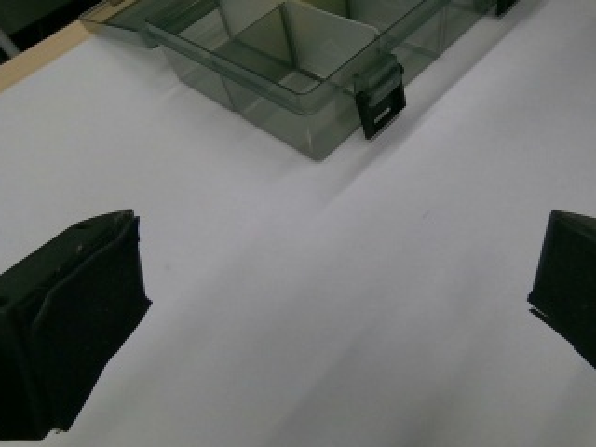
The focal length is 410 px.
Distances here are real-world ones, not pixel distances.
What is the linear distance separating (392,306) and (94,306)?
0.102 metres

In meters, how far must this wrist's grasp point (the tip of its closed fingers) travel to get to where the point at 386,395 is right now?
0.054

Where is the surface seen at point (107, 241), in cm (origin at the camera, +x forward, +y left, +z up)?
(7.9, 3.7, -0.3)

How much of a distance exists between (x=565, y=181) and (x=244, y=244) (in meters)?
0.135

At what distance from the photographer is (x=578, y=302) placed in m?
0.075

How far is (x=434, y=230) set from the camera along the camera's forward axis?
6.32 inches

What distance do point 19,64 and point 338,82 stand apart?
13.42 inches

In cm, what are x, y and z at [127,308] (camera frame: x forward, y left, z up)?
(8.5, 3.6, -1.8)

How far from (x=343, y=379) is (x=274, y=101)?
0.113 metres

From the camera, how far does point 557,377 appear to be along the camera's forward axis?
4.82 inches

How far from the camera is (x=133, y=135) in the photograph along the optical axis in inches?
9.31

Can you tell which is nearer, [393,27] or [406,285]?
[406,285]

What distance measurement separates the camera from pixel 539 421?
0.384ft

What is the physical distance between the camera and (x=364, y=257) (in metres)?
0.160

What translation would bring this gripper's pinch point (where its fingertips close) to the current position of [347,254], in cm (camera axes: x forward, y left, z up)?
(5.0, -0.7, -0.5)

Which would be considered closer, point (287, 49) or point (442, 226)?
point (442, 226)

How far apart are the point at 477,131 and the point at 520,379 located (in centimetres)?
11.1

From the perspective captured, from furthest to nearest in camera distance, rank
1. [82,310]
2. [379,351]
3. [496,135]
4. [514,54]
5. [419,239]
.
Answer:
1. [514,54]
2. [496,135]
3. [419,239]
4. [379,351]
5. [82,310]

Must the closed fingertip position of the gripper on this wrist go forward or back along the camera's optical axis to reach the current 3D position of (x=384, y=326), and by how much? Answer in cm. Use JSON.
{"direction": "forward", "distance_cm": 3.0}

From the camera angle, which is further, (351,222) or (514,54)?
(514,54)

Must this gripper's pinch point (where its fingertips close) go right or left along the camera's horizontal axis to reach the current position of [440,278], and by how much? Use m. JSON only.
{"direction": "right", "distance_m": 0.040}

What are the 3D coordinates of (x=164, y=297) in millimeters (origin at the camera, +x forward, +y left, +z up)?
(169, 55, -31)

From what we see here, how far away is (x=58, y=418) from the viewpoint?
0.218 feet

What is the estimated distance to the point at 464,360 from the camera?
13.1 cm

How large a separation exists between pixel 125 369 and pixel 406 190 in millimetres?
134

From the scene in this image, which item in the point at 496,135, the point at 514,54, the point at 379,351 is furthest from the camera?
the point at 514,54

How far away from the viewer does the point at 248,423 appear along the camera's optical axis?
13.4cm
